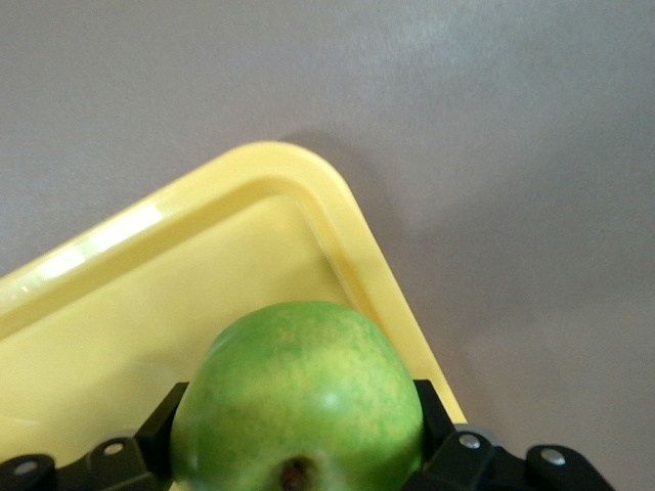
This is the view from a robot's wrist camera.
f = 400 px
Which has the larger depth value, the spot at pixel (100, 336) or the green apple seen at (297, 394)? -> the spot at pixel (100, 336)
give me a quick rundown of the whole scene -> A shiny yellow tray with rounded corners sits on a plain grey surface, with only part of it in view. At the bottom of the frame, a round green fruit with a brown spot is between two black gripper fingers with visible screws. The rest of the surface is empty apart from some soft shadows.
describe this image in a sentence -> A black gripper has its fingers on either side of a round green fruit above a yellow tray on a grey surface.
Depth to the yellow-orange tray seen at (122, 338), please. (in centimeters) -> 20.3 centimetres
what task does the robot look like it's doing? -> Picking or placing a green fruit at a tray
